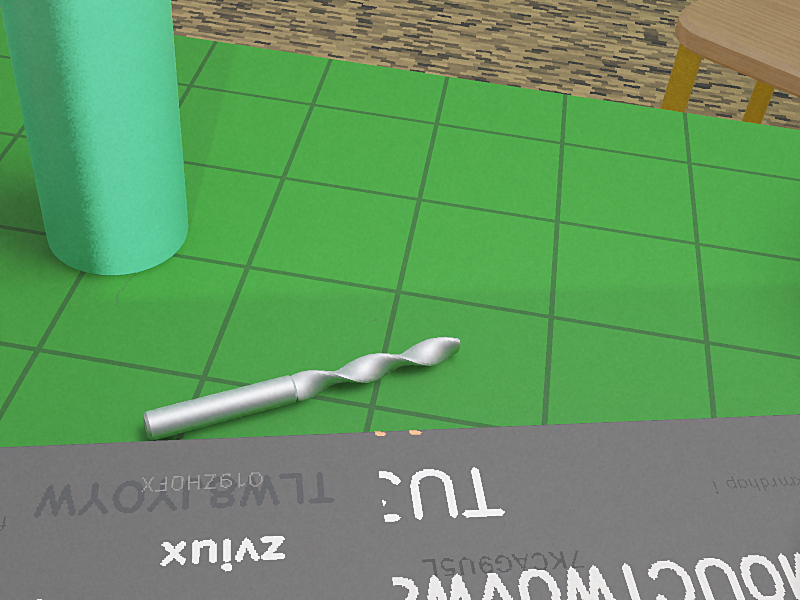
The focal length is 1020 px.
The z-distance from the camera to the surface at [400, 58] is 1.889 metres.
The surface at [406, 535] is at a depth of 0.154 metres.
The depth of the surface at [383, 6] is 2.029 metres.
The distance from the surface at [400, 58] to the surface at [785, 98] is 0.718 metres.
